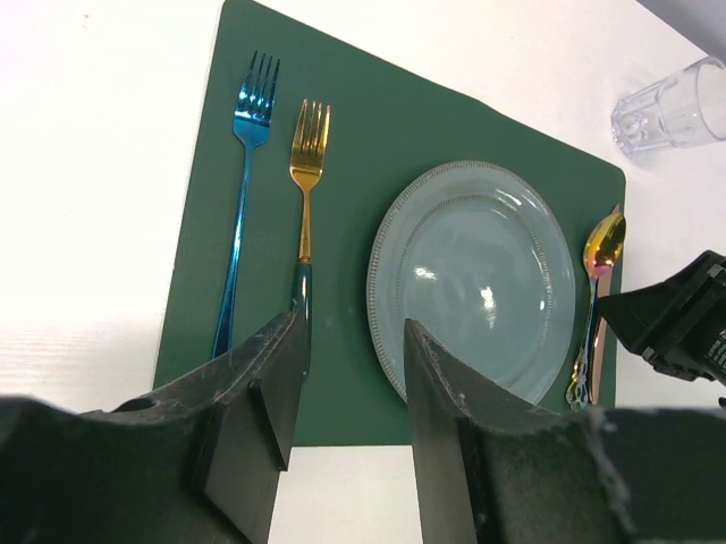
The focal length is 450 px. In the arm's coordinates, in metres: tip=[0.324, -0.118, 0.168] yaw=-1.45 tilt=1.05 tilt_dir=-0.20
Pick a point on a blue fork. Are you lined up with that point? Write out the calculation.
Blue fork: pixel (253, 113)
Spot straight below the gripper: (244, 317)
Offset right in the picture ~ -0.001 m
Offset up in the picture ~ 0.135 m
Picture right, in the arm's axes = (cos(yaw), sin(yaw)) = (cos(-1.45), sin(-1.45)) = (0.121, -0.993)
Picture up, in the arm's axes = (-sin(yaw), cos(yaw)) = (0.993, 0.121)
Move = offset right * picture right + offset up * picture up = -0.001 * (0.121, -0.993) + 0.135 * (0.993, 0.121) = (0.134, 0.017) m
Goal = tip + move = (0.324, -0.118) + (0.134, 0.017) = (0.458, -0.101) m
Distance to move = sqrt(0.134**2 + 0.017**2) = 0.135 m
Lined up (within 0.02 m)? 0.135 >= 0.02, so no
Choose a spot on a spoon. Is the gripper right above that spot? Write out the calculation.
Spoon: pixel (604, 248)
Spot straight below the gripper: (244, 317)
Offset right in the picture ~ 0.351 m
Offset up in the picture ~ 0.071 m
Picture right, in the arm's axes = (cos(yaw), sin(yaw)) = (cos(-1.45), sin(-1.45)) = (0.121, -0.993)
Picture up, in the arm's axes = (-sin(yaw), cos(yaw)) = (0.993, 0.121)
Move = offset right * picture right + offset up * picture up = 0.351 * (0.121, -0.993) + 0.071 * (0.993, 0.121) = (0.113, -0.340) m
Goal = tip + move = (0.324, -0.118) + (0.113, -0.340) = (0.437, -0.458) m
Distance to move = sqrt(0.113**2 + (-0.340)**2) = 0.358 m
Lined up (within 0.02 m)? 0.358 >= 0.02, so no
